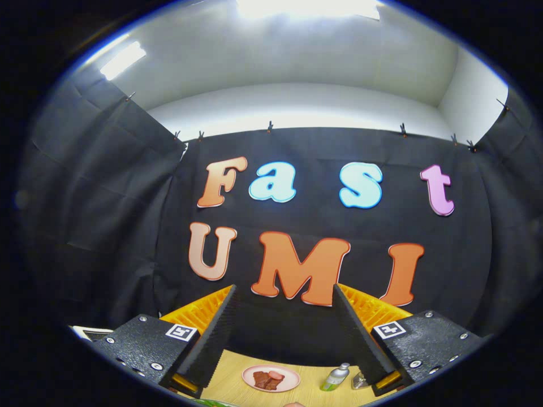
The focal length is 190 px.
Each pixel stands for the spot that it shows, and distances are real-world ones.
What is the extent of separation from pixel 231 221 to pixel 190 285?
18.94 inches

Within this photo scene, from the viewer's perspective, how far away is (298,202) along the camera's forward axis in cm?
80.0

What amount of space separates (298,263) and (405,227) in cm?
47.6

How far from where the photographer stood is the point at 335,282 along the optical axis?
2.022 feet

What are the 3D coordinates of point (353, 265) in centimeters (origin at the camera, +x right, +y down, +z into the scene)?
(31.0, 27.2, 62.4)

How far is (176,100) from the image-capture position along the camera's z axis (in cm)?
233.2

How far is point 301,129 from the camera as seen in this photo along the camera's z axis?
1023mm

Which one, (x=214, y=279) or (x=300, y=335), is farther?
(x=214, y=279)

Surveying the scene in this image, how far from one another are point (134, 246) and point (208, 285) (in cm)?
54.8

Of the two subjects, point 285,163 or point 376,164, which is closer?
point 376,164

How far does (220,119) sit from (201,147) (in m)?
0.78

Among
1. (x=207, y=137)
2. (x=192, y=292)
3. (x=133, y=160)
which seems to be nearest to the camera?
(x=192, y=292)

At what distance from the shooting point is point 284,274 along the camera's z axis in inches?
27.07

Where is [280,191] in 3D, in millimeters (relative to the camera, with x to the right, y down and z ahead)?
(42, -65, 853)

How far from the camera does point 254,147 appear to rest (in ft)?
3.49

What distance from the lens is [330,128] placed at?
95.7 centimetres

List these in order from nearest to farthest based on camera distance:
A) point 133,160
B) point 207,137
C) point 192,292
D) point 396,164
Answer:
point 396,164
point 192,292
point 133,160
point 207,137

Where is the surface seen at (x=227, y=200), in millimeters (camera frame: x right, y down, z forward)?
(-228, -20, 946)

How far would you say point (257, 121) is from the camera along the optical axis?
1.66 meters

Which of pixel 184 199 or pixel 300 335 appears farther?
pixel 184 199

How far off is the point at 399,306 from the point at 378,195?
0.55 metres

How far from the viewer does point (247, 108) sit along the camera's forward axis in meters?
1.78

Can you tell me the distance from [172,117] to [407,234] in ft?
9.90
